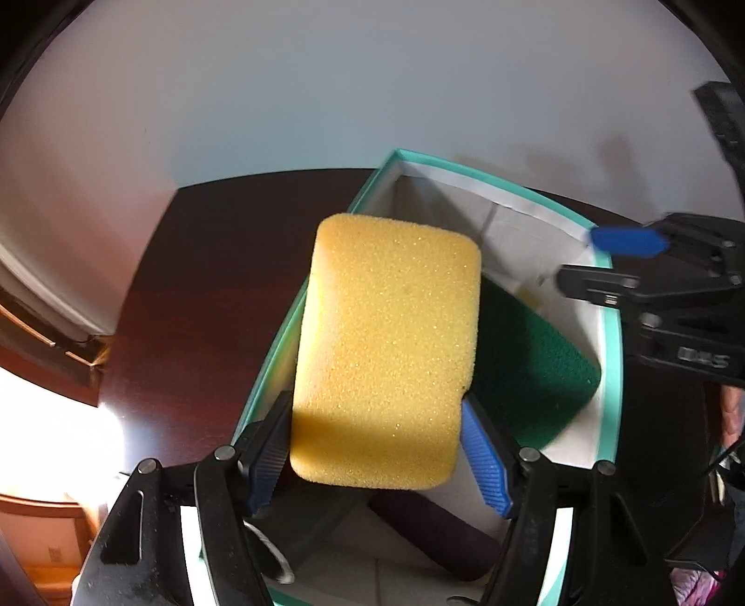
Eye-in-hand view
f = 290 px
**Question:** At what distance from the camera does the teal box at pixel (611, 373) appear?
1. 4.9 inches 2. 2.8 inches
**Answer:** 1.

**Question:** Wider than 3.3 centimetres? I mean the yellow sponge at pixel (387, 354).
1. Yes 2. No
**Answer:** 1.

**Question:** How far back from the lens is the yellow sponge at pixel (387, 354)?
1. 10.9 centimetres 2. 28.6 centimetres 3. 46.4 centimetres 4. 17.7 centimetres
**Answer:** 1.

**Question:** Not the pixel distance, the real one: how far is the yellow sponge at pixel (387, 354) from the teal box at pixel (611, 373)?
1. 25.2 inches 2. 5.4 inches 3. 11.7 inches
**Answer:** 2.

